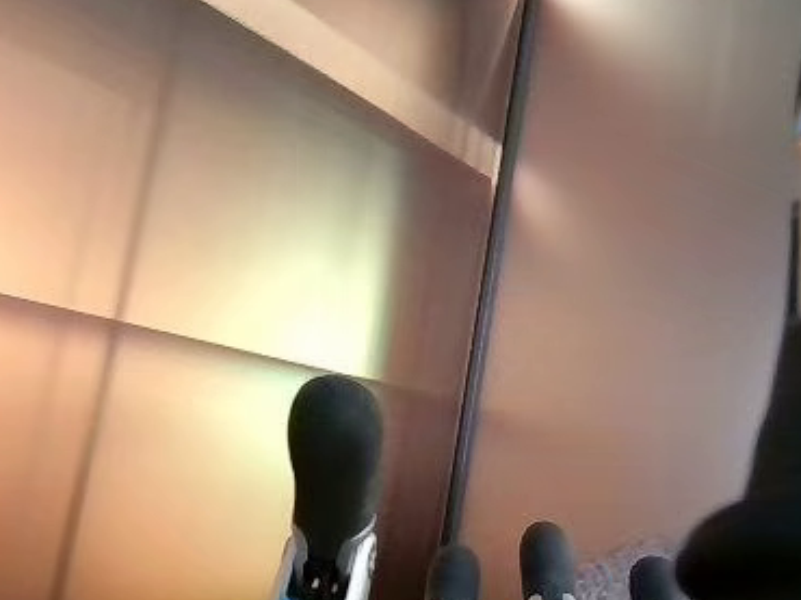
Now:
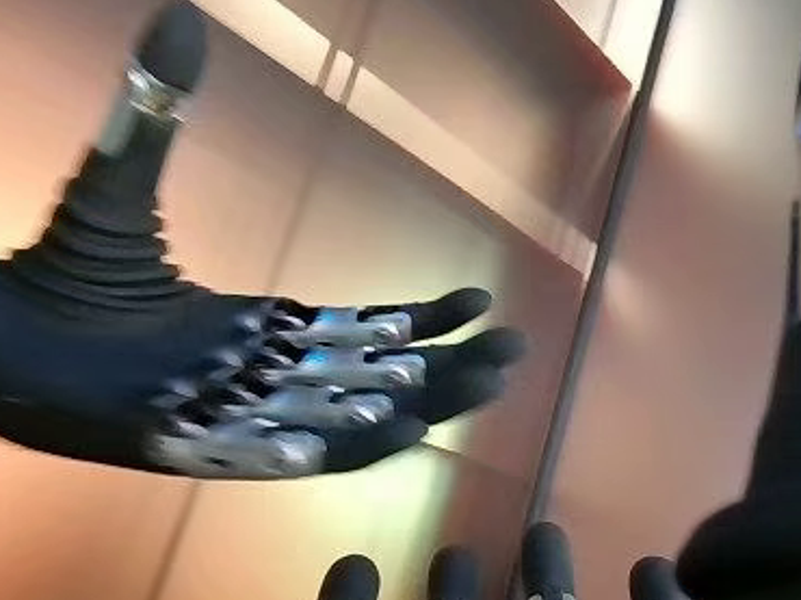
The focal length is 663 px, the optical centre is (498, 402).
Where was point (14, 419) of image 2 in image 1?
moved
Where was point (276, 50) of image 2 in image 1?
out of view
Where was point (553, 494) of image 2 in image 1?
[482, 414]
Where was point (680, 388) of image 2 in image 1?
[600, 290]
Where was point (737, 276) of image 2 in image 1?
[648, 166]
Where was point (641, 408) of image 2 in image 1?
[563, 314]
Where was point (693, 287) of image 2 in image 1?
[605, 182]
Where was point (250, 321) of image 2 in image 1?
moved
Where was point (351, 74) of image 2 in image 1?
out of view
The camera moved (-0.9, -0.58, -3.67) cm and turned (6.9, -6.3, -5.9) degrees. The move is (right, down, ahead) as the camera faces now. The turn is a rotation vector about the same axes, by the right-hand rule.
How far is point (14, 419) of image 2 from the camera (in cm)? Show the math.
Same point in image 1: it moved, so can't triangulate
Estimated depth ≈ 18.6 cm
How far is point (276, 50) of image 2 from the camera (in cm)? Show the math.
Same point in image 1: out of view, so can't triangulate
Estimated depth ≈ 87.0 cm
